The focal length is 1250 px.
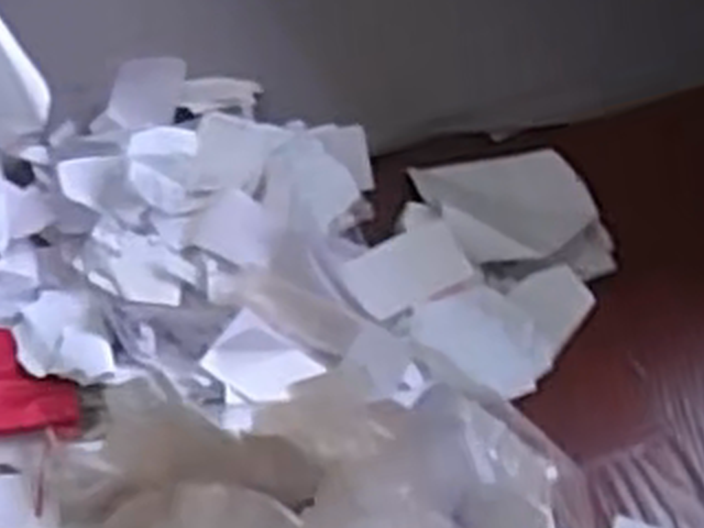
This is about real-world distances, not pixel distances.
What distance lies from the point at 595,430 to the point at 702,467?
0.128m

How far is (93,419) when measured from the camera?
4.238ft

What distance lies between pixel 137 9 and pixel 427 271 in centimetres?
98.8

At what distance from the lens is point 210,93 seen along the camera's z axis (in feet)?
5.119

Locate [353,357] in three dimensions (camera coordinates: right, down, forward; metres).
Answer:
(-0.002, 0.096, 1.286)

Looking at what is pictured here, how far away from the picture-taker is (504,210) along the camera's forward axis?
1525 millimetres

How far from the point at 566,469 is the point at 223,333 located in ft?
1.257

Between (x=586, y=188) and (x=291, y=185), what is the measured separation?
0.369 m

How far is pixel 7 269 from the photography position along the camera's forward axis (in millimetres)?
1371

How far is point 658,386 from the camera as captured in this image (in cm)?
150.3

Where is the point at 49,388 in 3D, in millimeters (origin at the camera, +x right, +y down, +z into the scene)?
(-320, 131, 1285)

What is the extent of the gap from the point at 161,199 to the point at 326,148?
23.9 cm

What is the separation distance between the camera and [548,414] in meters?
1.445

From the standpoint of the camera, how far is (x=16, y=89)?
1.222 metres

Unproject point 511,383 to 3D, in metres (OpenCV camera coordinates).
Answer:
(0.172, 0.135, 1.425)

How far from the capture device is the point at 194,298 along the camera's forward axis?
1.378 m

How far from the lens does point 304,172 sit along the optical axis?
147.9cm
